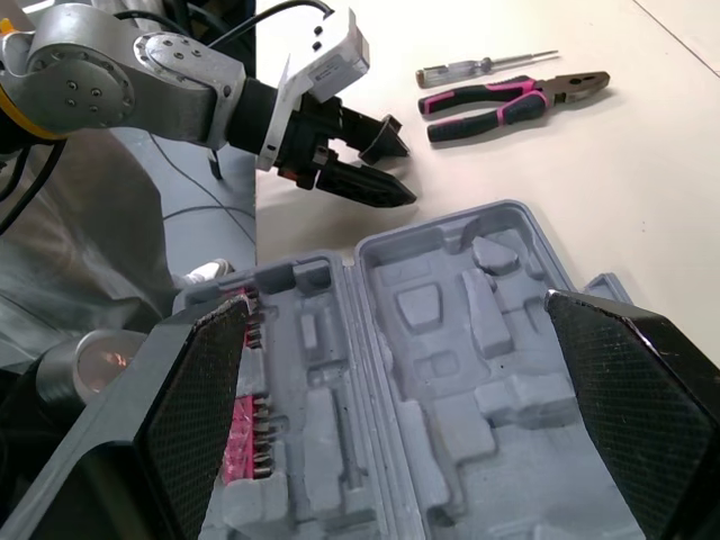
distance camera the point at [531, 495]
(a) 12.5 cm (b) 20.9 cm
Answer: b
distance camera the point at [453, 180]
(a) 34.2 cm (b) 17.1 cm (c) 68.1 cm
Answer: a
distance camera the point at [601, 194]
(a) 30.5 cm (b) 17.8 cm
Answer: a
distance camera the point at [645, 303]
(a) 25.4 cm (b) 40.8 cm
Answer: a
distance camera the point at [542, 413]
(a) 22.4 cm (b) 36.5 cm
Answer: a
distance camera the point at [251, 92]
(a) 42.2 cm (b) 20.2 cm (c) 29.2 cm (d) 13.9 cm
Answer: c
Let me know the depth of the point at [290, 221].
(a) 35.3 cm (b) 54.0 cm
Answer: a
